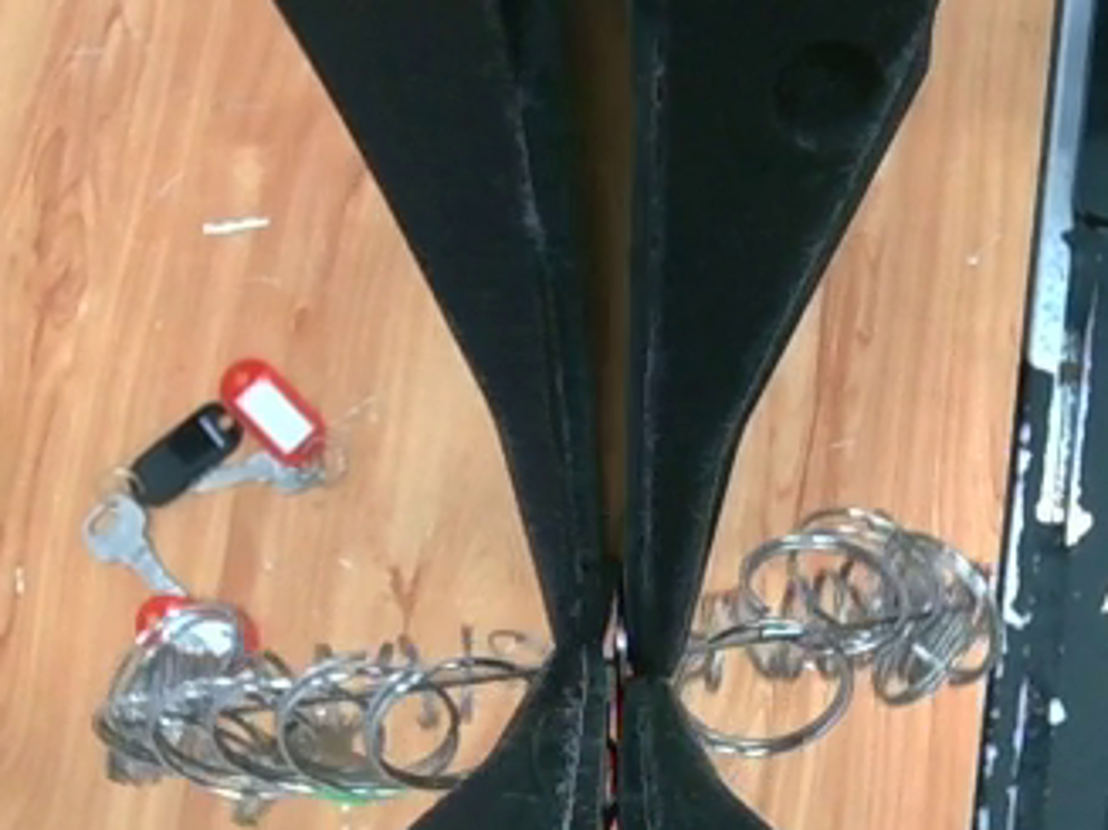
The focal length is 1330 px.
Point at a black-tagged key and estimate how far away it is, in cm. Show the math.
Pixel: (194, 448)
Edges: (136, 493), (233, 418)
Span in the image = sqrt((233 - 136)^2 + (493 - 418)^2) = 123 px
Physical span: about 4.5 cm
Depth = focal length * physical span / span in the image = 1330 * 4.5 / 123 = 48.7 cm
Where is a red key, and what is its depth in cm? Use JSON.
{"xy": [262, 398], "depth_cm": 48.8}
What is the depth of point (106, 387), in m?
0.502
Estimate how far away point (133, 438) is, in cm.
49.6
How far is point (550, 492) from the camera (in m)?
0.129
